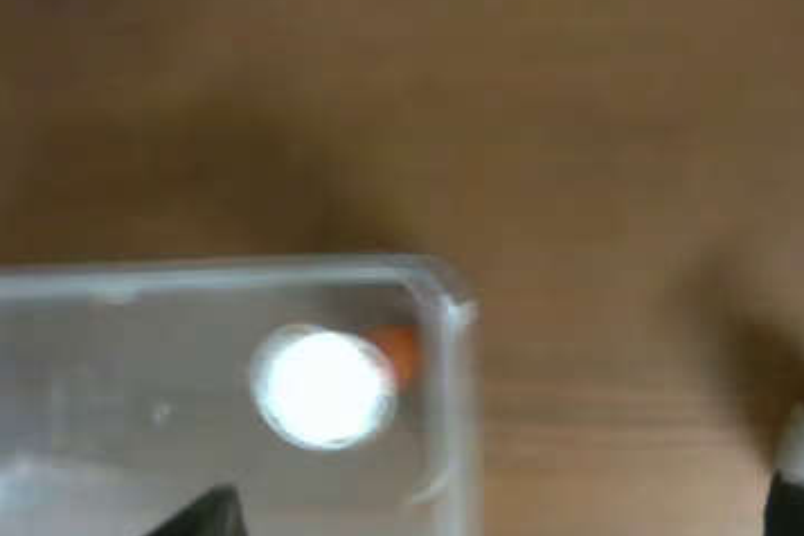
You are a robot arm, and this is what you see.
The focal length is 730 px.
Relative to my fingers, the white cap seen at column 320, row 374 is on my left.
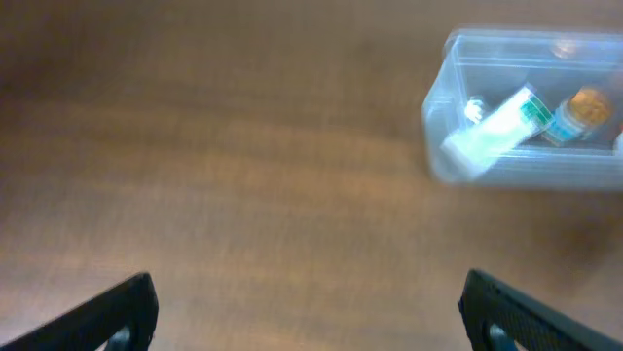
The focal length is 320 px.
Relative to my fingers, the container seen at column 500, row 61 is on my right.
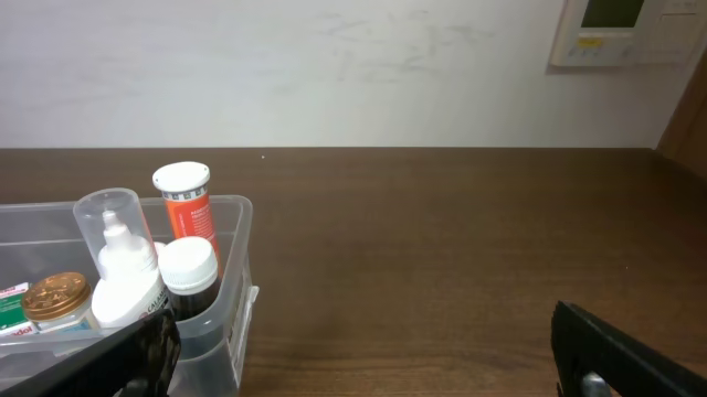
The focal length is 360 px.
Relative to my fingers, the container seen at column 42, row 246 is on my left.
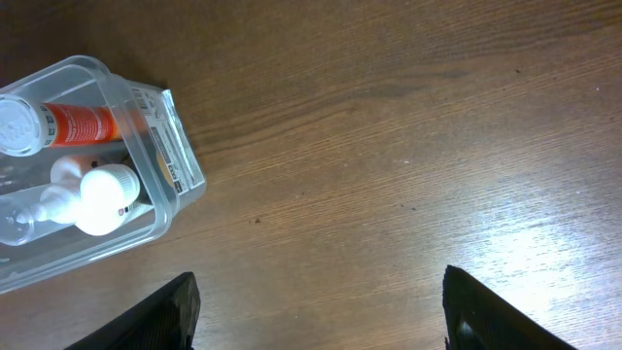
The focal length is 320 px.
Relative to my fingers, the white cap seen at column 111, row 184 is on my left.
